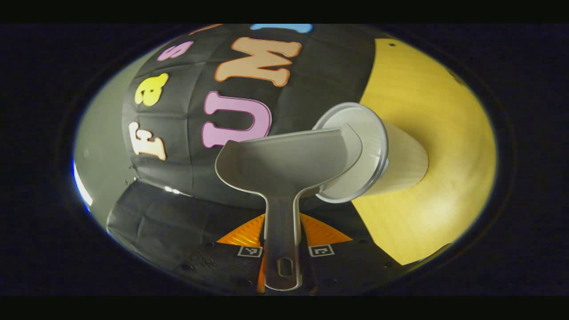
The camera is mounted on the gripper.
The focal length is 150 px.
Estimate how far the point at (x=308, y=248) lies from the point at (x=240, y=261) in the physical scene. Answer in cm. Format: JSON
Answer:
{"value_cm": 3.8}
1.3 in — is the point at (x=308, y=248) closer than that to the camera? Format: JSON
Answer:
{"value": false}
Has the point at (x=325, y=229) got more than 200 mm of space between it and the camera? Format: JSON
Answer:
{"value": false}
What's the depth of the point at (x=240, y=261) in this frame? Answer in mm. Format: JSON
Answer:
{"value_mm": 55}
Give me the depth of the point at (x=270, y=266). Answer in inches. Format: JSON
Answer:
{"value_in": 2.8}
